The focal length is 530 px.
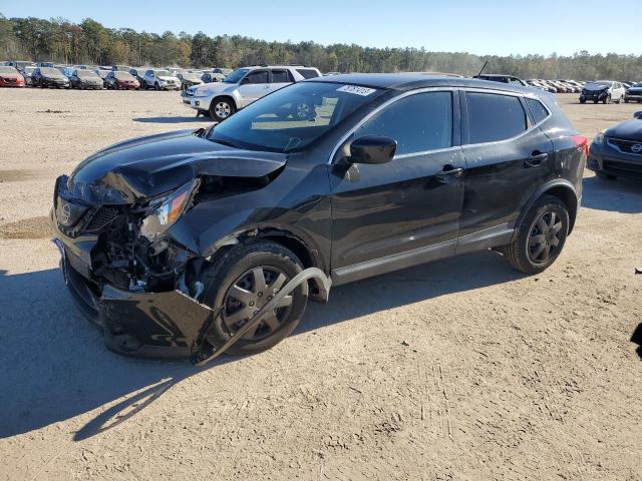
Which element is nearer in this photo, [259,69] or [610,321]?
[610,321]

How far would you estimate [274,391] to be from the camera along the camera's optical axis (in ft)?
10.4

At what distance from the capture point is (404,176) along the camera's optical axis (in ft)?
12.8

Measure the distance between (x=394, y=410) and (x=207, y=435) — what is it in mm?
1065

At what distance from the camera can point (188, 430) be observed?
282 centimetres

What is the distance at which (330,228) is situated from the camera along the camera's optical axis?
3633 mm

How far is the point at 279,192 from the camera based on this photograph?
3.40 m

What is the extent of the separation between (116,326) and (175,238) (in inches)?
23.8

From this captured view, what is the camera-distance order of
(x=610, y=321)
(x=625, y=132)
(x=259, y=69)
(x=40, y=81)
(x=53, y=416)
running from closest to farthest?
(x=53, y=416)
(x=610, y=321)
(x=625, y=132)
(x=259, y=69)
(x=40, y=81)

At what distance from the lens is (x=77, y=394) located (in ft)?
10.0

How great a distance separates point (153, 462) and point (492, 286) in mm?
3370

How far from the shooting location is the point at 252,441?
2758 mm

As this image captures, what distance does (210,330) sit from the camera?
10.4 feet

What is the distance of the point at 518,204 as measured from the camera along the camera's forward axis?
471 centimetres

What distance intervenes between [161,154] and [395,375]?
2.14 m

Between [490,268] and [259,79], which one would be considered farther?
[259,79]

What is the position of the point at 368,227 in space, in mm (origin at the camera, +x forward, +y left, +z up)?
(3830, -347, 91)

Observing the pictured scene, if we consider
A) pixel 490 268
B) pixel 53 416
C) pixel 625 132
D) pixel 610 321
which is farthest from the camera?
pixel 625 132

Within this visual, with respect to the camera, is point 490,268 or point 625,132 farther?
point 625,132

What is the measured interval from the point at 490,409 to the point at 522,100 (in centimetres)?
303

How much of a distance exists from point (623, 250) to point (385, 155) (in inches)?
152

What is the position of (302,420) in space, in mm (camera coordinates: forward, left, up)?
(2938, 104, -1007)

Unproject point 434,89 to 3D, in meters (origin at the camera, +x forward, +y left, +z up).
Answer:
(4.20, -0.91, 1.21)
